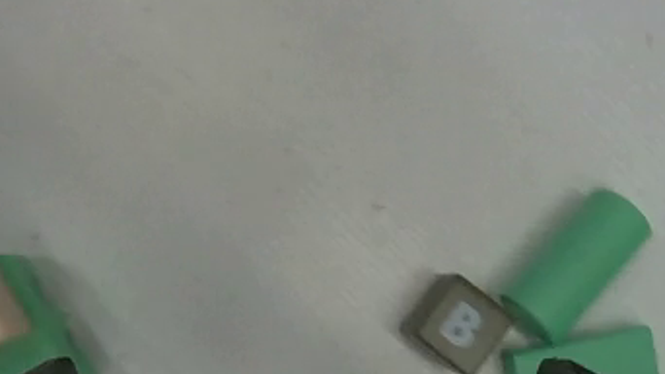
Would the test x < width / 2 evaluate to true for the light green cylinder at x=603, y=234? No.
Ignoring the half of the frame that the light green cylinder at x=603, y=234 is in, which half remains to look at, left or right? Left.
